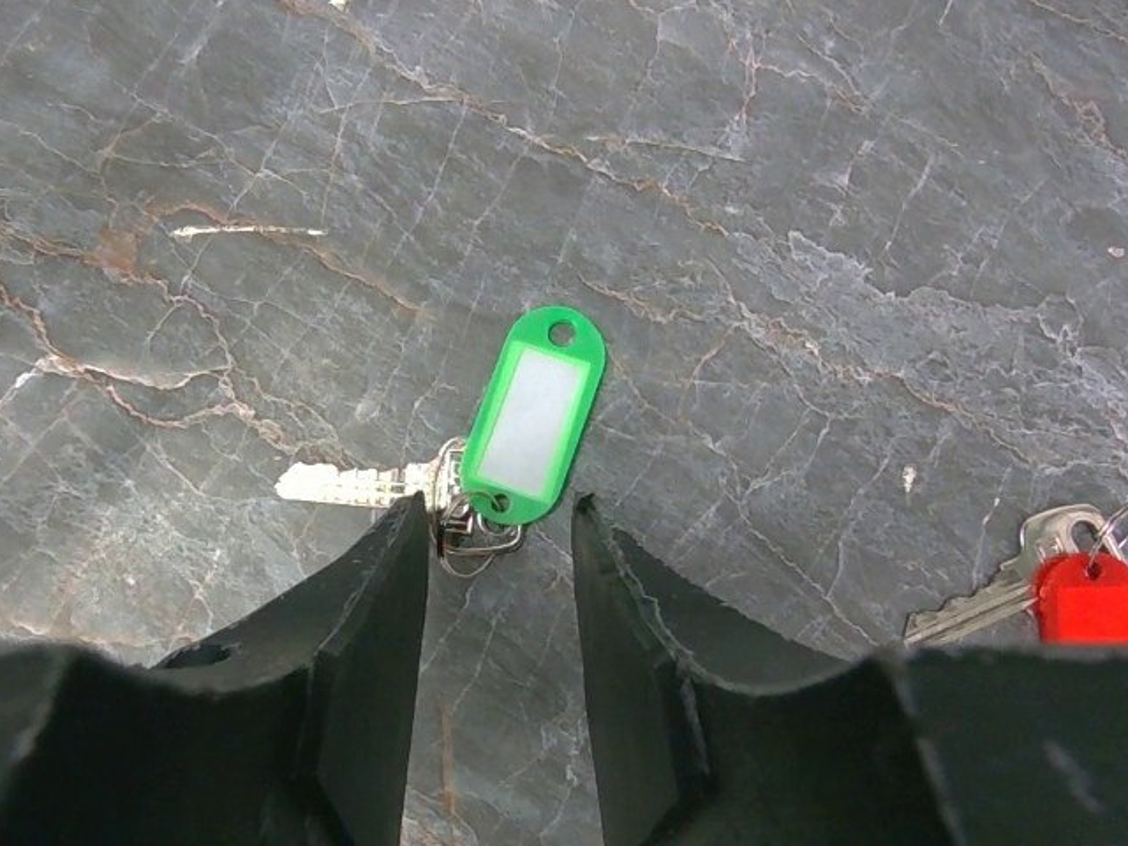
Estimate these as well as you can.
Operator: If the aim is to nudge the red-headed key at (x=1090, y=598) so it ends up further from the green key at (x=550, y=369), should the gripper contact the red-headed key at (x=1090, y=598) on its left or right side from the camera's perspective?
Robot: left
Operator: Reading the image from its top edge downward, does the red-headed key at (x=1090, y=598) come after the green key at (x=550, y=369)?
Robot: yes
Operator: In a mirror-image copy of this picture, where would the red-headed key at (x=1090, y=598) be relative to the green key at (x=550, y=369): left or right?
Robot: left
